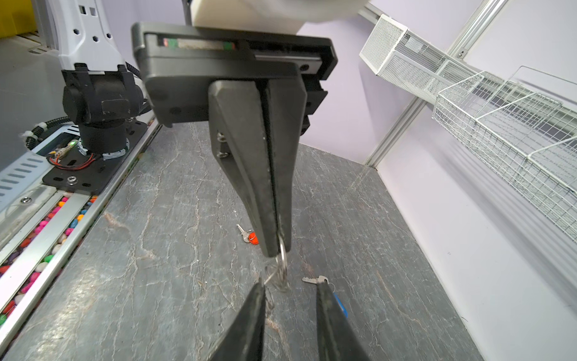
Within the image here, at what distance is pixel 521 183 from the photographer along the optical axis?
1.134 ft

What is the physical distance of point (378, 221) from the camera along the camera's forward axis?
0.592 metres

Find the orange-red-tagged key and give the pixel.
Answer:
(250,237)

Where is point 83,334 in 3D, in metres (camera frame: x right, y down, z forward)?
(-0.219, 0.153, 0.235)

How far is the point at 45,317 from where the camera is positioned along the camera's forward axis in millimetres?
232

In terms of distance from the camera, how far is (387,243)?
1.777 feet

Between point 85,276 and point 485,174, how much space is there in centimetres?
78.1

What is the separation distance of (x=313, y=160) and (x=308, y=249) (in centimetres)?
31.3

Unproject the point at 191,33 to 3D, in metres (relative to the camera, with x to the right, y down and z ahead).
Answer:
(-0.043, -0.061, 0.093)

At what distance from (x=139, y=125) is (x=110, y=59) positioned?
7.30 inches

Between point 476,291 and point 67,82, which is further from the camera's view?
point 476,291

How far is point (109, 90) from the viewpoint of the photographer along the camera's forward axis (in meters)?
0.304

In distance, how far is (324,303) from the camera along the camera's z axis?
8.0 centimetres

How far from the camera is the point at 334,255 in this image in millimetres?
448

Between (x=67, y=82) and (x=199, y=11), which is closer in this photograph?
(x=199, y=11)

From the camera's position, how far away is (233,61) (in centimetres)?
9.7

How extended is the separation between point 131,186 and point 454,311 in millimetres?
696
